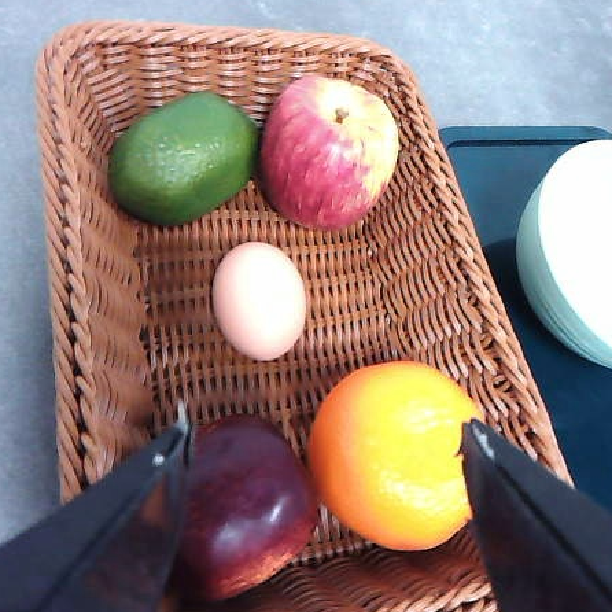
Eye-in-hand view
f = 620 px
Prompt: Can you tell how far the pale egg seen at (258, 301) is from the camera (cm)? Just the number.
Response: 28.2

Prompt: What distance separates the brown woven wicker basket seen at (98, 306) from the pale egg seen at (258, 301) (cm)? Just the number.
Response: 6.8

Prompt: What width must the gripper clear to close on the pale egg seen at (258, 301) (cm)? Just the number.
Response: 4.3

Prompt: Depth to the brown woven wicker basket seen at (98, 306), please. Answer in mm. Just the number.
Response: 256

